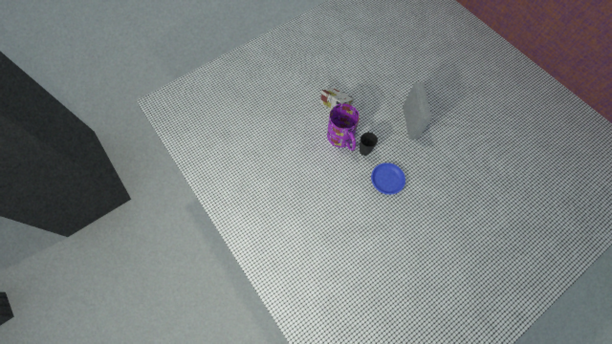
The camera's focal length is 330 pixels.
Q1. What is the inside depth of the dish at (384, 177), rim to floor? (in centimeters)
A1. 1.2

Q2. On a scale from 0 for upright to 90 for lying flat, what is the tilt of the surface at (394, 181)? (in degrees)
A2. 89

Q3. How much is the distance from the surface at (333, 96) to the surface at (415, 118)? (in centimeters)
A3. 24.4

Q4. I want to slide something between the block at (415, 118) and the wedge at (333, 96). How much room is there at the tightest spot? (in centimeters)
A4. 15.2

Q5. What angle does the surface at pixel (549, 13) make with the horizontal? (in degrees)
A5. 90

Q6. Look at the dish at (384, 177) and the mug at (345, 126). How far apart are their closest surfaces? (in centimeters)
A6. 7.8

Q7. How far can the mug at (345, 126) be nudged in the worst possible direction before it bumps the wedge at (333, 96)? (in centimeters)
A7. 2.9

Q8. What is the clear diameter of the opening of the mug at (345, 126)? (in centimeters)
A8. 8.0

